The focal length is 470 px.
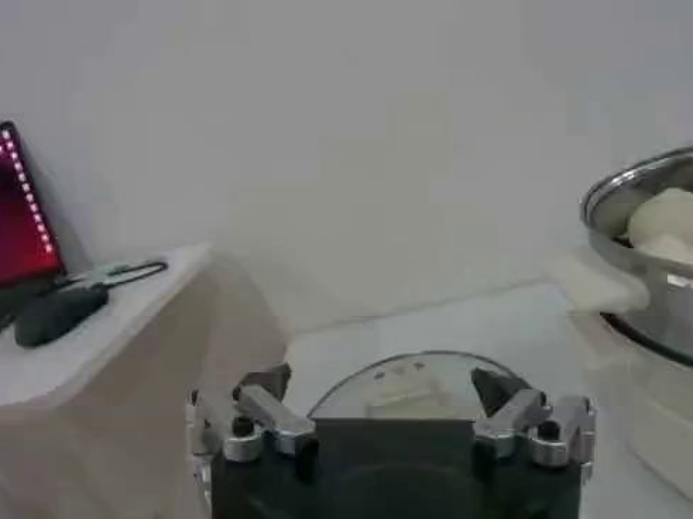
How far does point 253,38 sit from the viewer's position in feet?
2.154

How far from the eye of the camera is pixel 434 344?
0.670m

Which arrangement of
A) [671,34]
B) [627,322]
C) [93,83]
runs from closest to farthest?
1. [627,322]
2. [671,34]
3. [93,83]

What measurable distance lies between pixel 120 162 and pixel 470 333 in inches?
23.80

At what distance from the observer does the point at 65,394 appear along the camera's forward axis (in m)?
0.429

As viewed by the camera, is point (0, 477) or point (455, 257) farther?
point (0, 477)

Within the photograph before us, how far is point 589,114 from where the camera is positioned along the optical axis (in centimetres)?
63.0

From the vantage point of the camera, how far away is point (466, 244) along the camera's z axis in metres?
0.728

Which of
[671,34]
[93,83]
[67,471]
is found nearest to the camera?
[671,34]

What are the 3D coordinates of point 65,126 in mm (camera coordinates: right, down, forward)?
(-440, -209, 739)

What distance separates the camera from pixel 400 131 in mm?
677

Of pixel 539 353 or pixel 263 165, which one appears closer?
pixel 539 353

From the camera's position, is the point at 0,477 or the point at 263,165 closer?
the point at 263,165

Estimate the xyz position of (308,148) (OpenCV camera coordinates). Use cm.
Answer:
(-5.7, -16.7, 70.5)

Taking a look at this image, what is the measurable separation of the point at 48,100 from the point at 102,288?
33.5 centimetres

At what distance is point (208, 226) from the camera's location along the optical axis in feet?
2.538

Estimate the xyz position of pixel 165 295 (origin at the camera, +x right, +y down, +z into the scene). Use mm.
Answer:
(-225, 45, 587)

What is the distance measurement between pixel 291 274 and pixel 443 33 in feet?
1.415

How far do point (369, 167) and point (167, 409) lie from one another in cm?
62.7

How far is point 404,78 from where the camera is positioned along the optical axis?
0.648 metres

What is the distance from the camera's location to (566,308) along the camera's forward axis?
0.640 m

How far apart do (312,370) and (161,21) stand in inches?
21.62

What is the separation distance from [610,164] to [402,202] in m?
0.301
